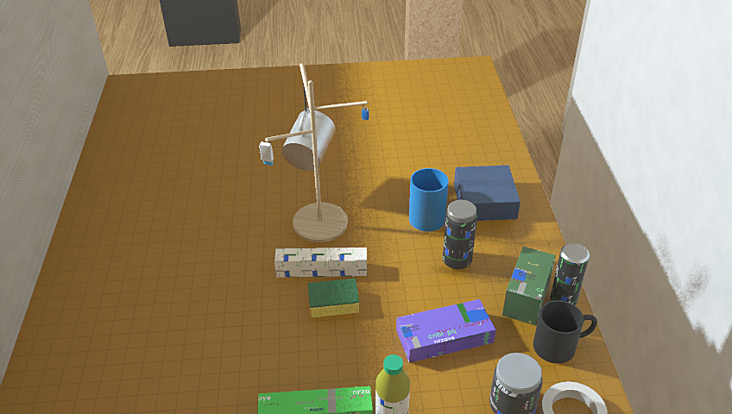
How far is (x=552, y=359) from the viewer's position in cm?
136.4

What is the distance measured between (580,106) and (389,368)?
1.38 meters

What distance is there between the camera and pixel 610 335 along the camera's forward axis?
2125 mm

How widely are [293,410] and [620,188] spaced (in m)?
1.16

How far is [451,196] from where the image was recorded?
172.7cm

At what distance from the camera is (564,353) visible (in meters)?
1.35

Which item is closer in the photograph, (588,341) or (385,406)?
(385,406)

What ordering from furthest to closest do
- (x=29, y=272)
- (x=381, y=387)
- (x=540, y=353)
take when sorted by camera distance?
(x=29, y=272), (x=540, y=353), (x=381, y=387)

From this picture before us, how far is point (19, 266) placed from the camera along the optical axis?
1.46 metres

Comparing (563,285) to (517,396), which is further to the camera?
(563,285)

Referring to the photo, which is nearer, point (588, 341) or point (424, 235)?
point (588, 341)

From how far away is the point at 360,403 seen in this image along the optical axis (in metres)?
1.26

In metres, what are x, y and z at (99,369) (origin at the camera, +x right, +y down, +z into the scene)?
(-0.490, 0.299, 1.371)

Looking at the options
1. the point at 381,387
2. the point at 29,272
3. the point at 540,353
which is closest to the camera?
the point at 381,387

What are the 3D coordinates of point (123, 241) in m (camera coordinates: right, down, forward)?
(-0.530, 0.076, 1.625)

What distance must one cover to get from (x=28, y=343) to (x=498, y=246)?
0.96 m

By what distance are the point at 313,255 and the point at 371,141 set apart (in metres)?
0.47

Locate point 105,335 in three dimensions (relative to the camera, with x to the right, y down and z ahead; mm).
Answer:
(-499, 248, 1430)

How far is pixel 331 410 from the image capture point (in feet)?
4.12

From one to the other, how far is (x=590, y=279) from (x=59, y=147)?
5.038 feet

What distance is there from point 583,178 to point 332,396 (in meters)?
1.30

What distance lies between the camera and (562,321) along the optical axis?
140.0 centimetres

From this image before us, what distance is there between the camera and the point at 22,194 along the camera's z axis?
1492 millimetres
